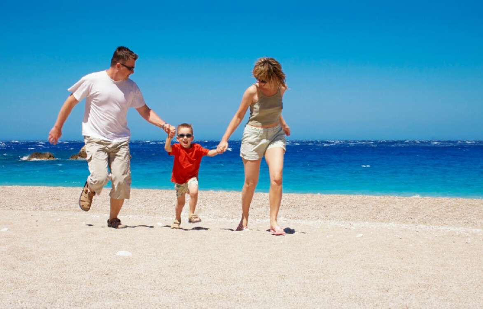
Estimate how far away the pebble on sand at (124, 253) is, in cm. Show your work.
Edge pixels: (115, 253), (131, 254)
Real size ≈ 14.5 cm
Size in pixels = √((131 - 115)² + (254 - 253)²) = 16 px
Focal length ≈ 420 px
Distance = focal length × real size / size in pixels = 420 × 14.5 / 16 = 380.6 cm
